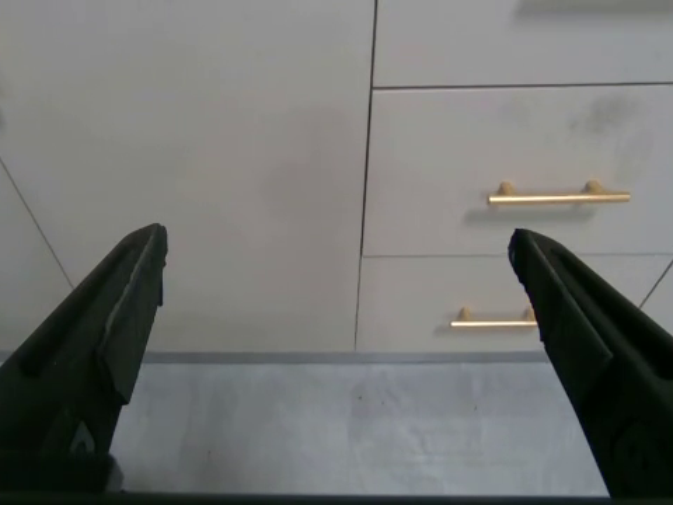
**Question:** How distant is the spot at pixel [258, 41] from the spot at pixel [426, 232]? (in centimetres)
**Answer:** 29.7 cm.

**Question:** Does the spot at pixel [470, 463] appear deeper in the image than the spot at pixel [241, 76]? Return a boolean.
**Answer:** True

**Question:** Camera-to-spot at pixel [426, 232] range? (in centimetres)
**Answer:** 57.1 cm.

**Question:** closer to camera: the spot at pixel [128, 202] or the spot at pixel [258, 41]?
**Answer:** The spot at pixel [258, 41].

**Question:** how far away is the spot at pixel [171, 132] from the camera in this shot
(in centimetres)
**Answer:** 45.9 cm.

